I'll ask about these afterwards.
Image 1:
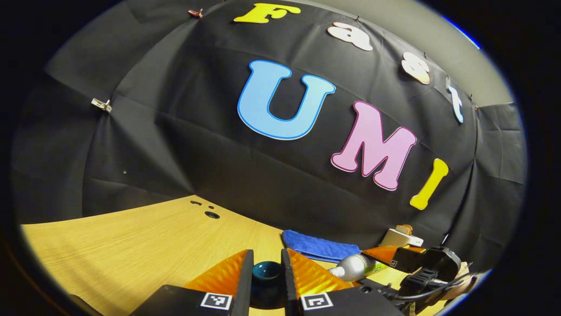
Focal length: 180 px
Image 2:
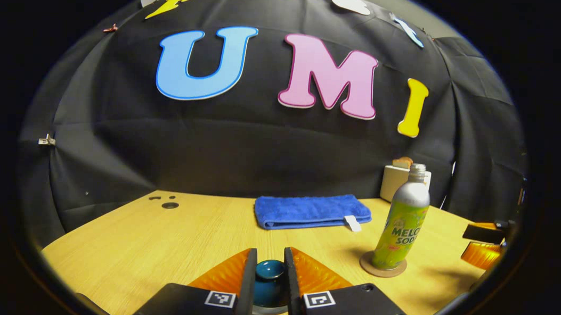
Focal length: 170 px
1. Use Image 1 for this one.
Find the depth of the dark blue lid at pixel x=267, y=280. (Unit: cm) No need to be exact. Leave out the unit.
9
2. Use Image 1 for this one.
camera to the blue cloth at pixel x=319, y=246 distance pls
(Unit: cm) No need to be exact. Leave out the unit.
52
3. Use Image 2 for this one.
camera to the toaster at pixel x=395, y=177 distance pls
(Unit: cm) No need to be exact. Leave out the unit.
58
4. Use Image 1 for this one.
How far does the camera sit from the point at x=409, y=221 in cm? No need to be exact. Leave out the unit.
65
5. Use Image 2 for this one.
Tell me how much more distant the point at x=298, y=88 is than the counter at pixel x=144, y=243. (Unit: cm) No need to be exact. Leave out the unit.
31
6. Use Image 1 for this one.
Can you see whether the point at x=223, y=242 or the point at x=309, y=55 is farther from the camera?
point at x=309, y=55
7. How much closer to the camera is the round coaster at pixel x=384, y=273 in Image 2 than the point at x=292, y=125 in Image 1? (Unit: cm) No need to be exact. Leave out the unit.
47
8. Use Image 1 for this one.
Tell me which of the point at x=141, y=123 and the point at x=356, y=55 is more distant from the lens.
point at x=356, y=55
